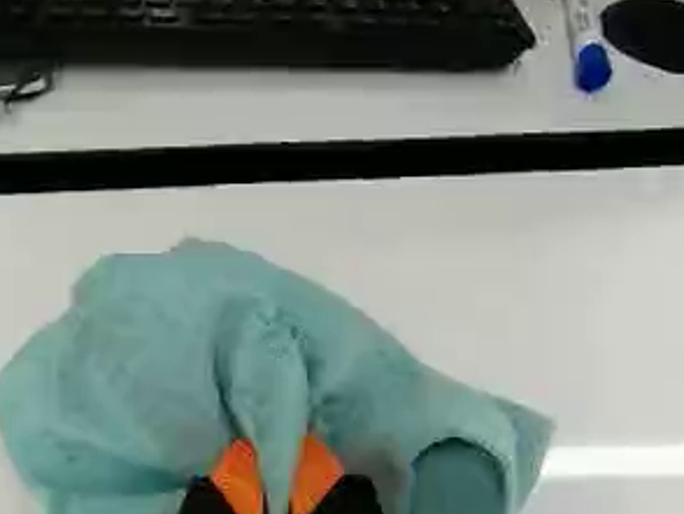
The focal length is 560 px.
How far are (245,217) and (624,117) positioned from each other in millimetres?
234

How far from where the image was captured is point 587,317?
0.274m

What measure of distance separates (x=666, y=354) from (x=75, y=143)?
31.8cm

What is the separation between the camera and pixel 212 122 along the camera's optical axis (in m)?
0.337

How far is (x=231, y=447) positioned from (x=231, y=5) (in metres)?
0.295

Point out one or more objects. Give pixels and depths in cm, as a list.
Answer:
- green towel [122,359]: 17.4 cm
- black keyboard [171,12]: 34.7 cm

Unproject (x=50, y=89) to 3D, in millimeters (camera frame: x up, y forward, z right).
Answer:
(101, 343, -178)

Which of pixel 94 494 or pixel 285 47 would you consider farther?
pixel 285 47

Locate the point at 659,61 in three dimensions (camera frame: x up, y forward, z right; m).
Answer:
(0.119, 0.409, 0.199)

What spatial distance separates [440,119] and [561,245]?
10.5 cm

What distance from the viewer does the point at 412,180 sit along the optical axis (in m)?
0.325

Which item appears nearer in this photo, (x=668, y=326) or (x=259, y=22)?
(x=668, y=326)

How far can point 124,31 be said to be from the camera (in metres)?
0.341

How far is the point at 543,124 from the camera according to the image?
0.361m

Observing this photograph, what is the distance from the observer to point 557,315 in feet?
0.896

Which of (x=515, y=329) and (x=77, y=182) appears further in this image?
(x=77, y=182)

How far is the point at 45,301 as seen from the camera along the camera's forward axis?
24.7cm

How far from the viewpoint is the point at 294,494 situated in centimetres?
13.8
